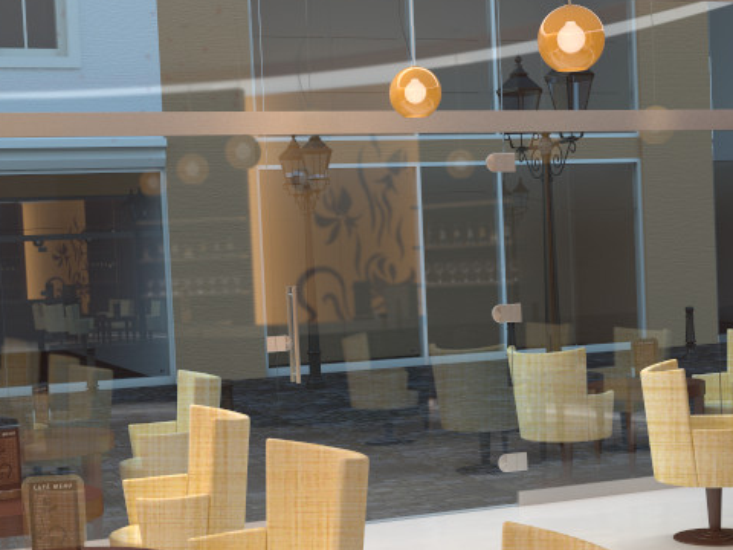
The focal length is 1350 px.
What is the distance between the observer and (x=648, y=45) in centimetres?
941

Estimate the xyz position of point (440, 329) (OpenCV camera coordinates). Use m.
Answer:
(0.48, 0.36, 8.85)

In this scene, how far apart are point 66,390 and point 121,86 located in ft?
6.03

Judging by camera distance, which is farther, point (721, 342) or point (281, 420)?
point (721, 342)

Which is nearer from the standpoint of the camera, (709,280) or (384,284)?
(384,284)

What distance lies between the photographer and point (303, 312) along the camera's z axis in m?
8.52

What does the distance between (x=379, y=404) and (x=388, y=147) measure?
165 cm

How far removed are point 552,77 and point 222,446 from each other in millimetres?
4171

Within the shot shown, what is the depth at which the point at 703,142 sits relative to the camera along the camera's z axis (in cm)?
957

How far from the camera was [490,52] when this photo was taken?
354 inches

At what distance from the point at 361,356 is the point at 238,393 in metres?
0.83

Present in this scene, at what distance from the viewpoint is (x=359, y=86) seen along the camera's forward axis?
866 centimetres

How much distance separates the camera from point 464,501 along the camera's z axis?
8906 millimetres

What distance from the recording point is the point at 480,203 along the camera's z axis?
8957mm

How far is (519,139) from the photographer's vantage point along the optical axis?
9062mm

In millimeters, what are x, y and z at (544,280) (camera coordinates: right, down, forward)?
(1197, 38, 9117)

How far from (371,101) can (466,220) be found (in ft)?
3.29

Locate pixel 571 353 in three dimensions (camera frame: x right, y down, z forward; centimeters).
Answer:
(140, 54, 919)

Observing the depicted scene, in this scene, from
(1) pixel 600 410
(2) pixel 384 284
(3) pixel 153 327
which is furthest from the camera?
(1) pixel 600 410

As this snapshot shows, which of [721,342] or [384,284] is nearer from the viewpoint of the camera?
[384,284]

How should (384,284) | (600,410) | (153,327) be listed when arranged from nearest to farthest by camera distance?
(153,327) < (384,284) < (600,410)

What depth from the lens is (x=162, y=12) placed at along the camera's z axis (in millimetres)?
8215

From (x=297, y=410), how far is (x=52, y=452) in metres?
1.53
